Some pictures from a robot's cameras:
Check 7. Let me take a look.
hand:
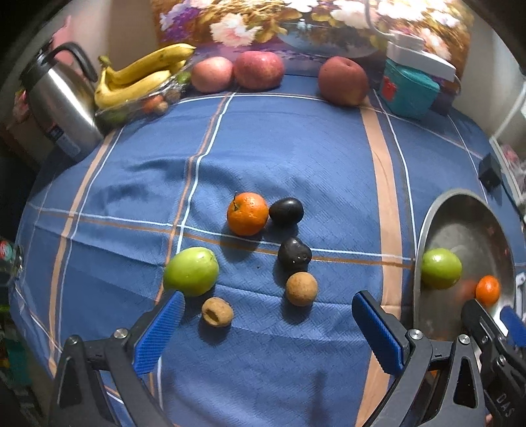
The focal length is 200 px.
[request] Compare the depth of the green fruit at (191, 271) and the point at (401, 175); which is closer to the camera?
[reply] green fruit at (191, 271)
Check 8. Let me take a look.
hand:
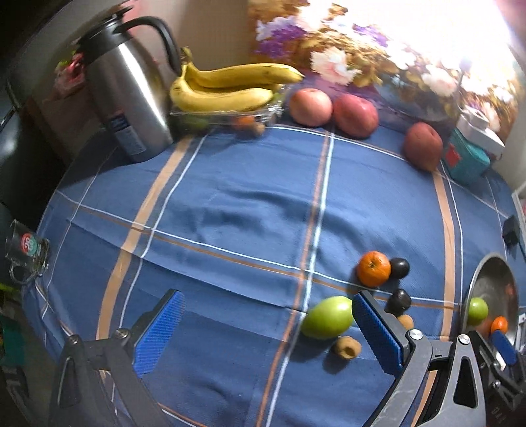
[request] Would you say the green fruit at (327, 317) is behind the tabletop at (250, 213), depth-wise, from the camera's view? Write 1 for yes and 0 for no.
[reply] 0
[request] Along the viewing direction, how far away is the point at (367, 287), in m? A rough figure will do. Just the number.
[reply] 0.20
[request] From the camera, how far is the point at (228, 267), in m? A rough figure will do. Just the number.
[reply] 0.22
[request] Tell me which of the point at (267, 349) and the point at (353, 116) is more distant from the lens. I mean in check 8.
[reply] point at (353, 116)
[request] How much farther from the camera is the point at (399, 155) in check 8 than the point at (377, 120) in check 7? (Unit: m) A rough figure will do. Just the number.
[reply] 0.05
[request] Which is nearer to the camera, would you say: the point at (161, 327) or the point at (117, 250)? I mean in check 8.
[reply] point at (161, 327)
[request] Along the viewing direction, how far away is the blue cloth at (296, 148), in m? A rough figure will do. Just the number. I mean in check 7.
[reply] 0.21
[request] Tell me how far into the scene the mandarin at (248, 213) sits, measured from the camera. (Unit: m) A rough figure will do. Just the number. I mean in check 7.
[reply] 0.16
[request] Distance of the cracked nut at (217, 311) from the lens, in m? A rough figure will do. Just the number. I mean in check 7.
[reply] 0.14
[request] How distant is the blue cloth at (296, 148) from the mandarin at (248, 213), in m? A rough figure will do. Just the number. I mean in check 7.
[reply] 0.11
